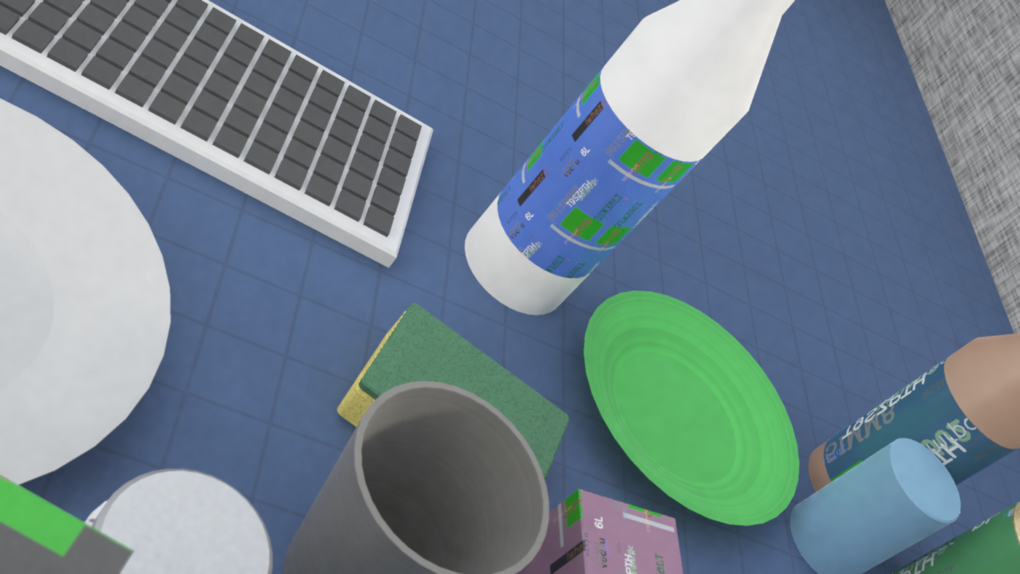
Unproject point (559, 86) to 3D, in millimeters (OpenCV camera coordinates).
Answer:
(40, -162, 872)

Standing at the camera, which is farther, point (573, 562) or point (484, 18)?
point (484, 18)

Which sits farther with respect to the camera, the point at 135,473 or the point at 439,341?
the point at 439,341

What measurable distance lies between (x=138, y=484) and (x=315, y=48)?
432mm

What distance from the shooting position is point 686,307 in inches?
29.21

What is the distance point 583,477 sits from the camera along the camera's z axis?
2.040 feet

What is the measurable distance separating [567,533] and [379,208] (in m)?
0.235

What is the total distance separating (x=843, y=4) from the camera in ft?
4.538

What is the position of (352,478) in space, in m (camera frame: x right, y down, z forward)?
(-0.061, 0.074, 0.414)

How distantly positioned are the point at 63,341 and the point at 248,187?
0.505ft

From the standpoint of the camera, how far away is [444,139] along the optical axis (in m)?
0.745

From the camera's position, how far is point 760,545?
0.670 metres

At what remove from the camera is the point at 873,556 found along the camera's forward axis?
662 millimetres

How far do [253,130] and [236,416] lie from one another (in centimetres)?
18.6

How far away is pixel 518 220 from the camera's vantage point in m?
0.643

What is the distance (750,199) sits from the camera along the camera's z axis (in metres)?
0.934

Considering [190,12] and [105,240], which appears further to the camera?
[190,12]

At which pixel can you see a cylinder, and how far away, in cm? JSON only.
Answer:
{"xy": [875, 510], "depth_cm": 64.5}
